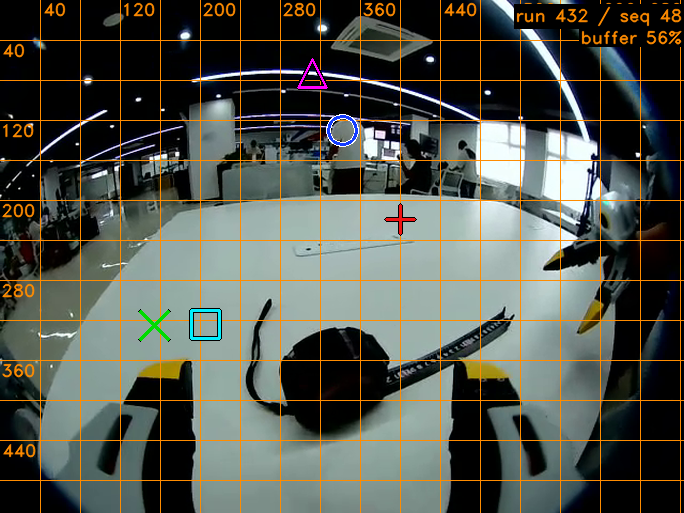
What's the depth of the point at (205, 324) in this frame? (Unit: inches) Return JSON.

{"result_in": 10.3}

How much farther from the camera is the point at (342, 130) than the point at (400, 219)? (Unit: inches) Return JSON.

{"result_in": 69.0}

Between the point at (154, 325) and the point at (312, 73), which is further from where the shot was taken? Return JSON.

{"result": "point at (312, 73)"}

